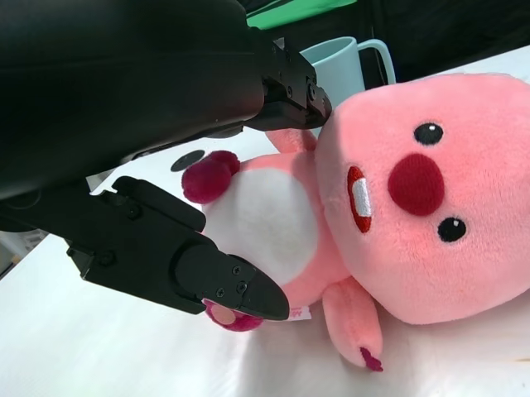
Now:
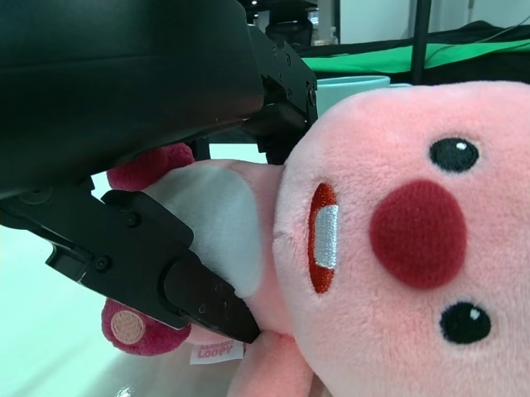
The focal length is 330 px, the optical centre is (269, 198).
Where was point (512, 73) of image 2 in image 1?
out of view
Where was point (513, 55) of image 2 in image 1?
out of view
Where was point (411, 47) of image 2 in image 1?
out of view
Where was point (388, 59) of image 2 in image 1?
out of view
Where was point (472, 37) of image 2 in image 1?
out of view
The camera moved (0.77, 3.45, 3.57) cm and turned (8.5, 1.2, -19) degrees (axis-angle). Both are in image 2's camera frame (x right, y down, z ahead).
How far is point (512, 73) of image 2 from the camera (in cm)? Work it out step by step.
Match in image 1: out of view, so can't triangulate
Depth by eye ≈ 59.2 cm
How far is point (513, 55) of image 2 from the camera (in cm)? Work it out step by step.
Match in image 1: out of view, so can't triangulate
Depth by eye ≈ 59.1 cm
